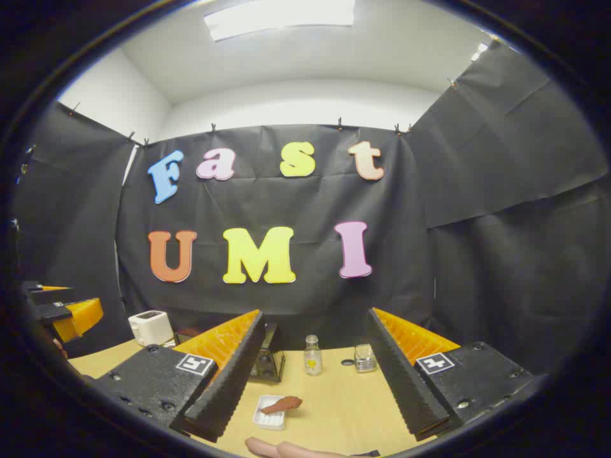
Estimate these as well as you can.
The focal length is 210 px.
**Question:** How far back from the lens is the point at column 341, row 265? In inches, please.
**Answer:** Approx. 36.7 inches

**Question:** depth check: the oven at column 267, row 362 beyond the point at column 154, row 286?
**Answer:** Nope

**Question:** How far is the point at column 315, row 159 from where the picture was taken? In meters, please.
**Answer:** Approx. 1.087 meters

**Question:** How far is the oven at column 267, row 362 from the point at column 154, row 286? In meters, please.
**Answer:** Approx. 0.815 meters

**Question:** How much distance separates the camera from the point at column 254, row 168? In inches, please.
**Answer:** Approx. 41.9 inches

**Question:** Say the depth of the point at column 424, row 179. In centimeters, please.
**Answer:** Approx. 95.0 centimeters

